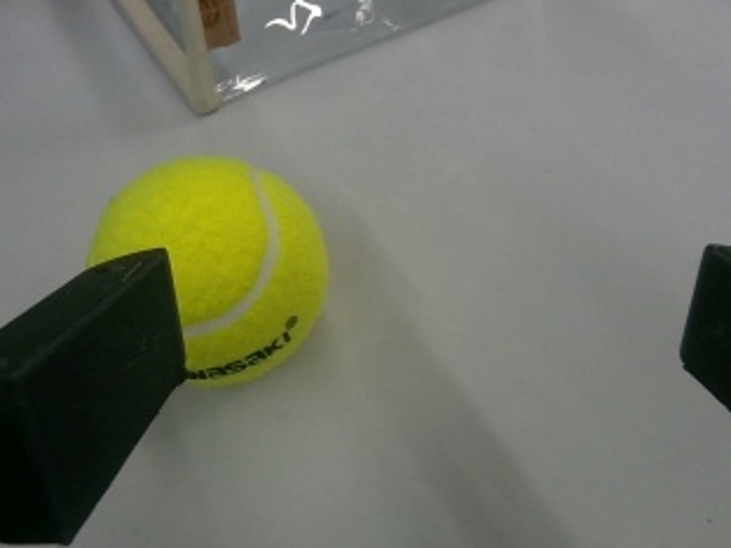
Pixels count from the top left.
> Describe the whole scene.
A bright yellow-green tennis ball with a white seam rests on a plain pale surface. Dark gripper fingers show at the left and right edges, with the left one covering part of the ball. At the top is part of a clear, shiny object with a beige edge and a brown piece behind it.
> The spot at (619, 132) — depth (cm)? Round it.
22 cm.
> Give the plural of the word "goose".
Geese
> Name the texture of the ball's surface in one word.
Fuzzy
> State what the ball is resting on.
The ball is resting on a plain pale grey or white surface.
> which is nearer, the spot at (277, 413) or the ball at (214, 268)
The ball at (214, 268).
> the depth at the spot at (453, 422) (cm)? Round it.
16 cm.
